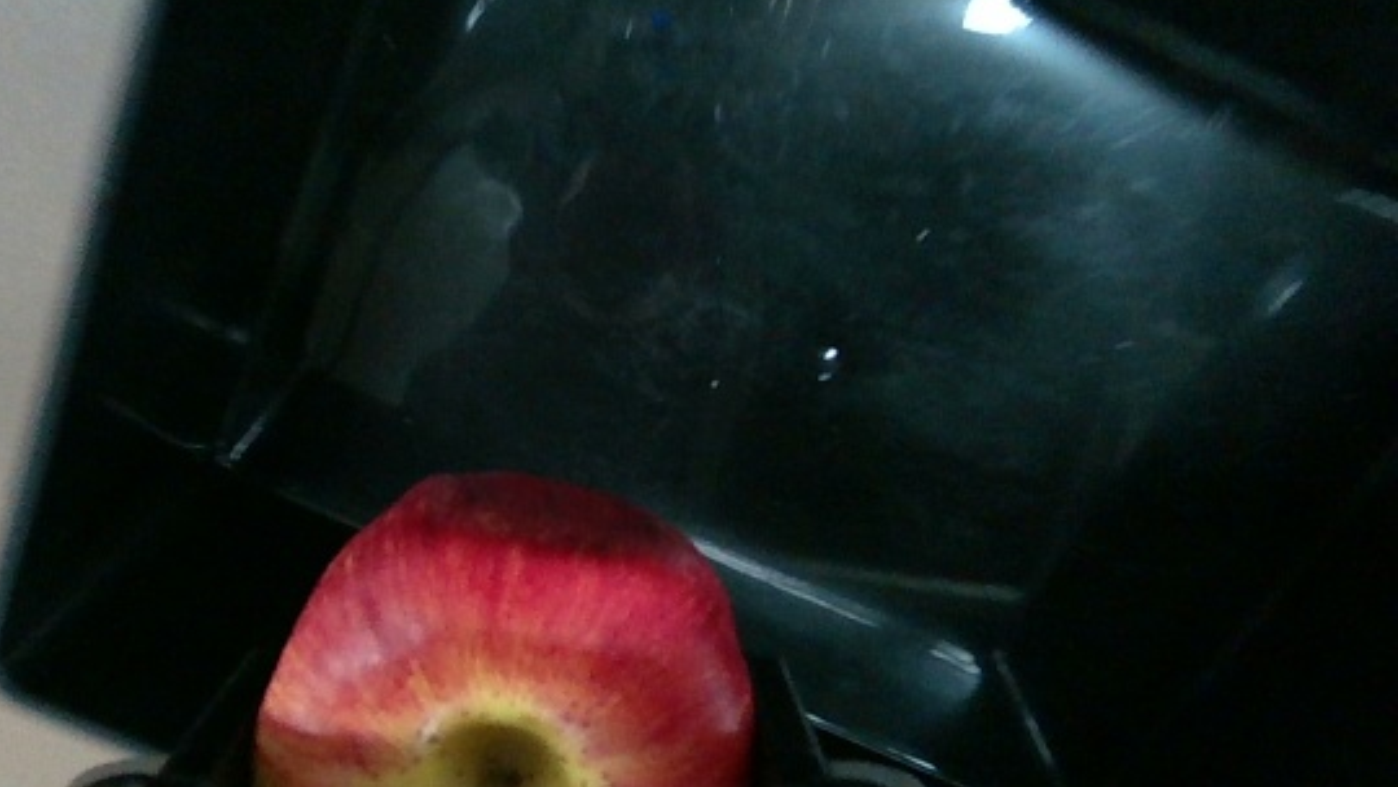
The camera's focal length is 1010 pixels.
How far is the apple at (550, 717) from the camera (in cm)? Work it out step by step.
Actual span ≈ 6.1 cm
Edges: (260, 717), (752, 717)
Apparent span = 752 − 260 = 492 px
Distance from the camera = focal length × actual span ÷ apparent span = 1010 × 6.1 ÷ 492 = 12.5 cm
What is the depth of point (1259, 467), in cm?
27.5
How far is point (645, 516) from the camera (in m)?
0.14
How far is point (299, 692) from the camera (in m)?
0.12
